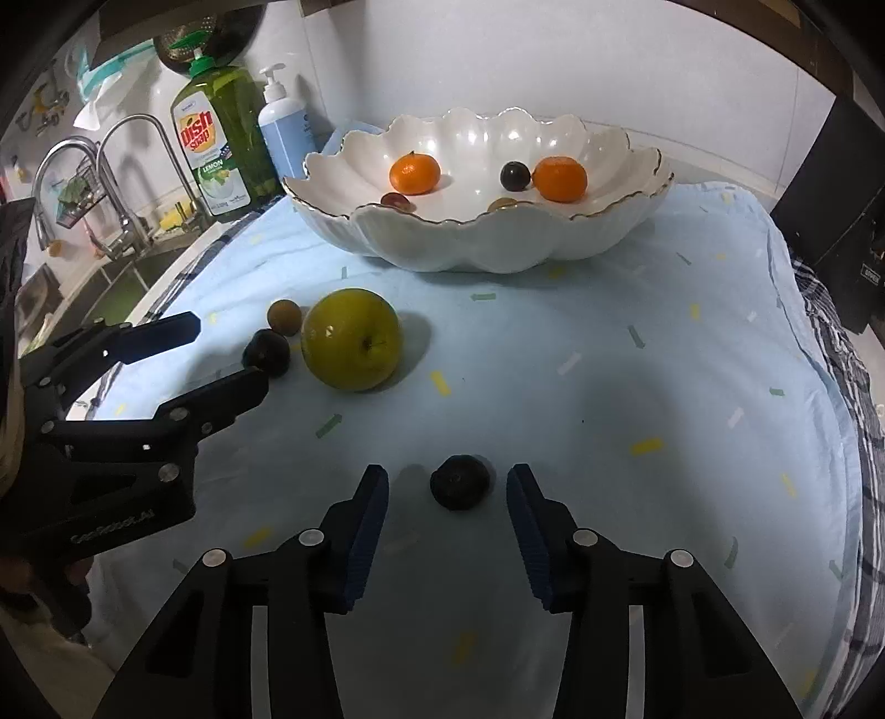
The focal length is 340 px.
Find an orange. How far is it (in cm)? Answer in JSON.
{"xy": [560, 178], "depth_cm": 22.8}
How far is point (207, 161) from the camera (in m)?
0.276
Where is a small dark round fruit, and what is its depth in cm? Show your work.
Location: (459, 485)
Opposite edges: (439, 503), (482, 462)
Span in the image = √((482 − 439)² + (503 − 462)²) = 59 px
True span ≈ 2.3 cm
Distance = focal length × true span / span in the image = 340 × 2.3 / 59 = 13.3 cm
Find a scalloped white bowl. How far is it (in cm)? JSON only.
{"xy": [449, 233], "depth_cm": 14.1}
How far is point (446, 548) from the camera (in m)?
0.116
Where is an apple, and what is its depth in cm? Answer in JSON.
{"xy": [352, 335], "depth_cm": 13.7}
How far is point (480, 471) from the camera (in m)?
0.123
